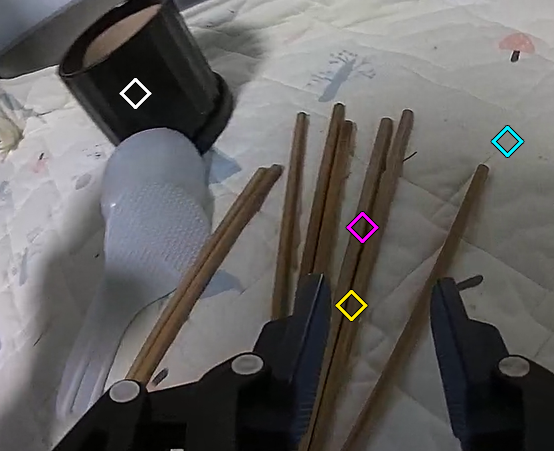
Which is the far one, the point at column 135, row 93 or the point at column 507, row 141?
point at column 135, row 93
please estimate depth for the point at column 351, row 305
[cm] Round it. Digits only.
20
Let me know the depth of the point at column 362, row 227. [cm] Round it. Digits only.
22
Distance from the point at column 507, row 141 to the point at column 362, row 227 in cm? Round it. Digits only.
10
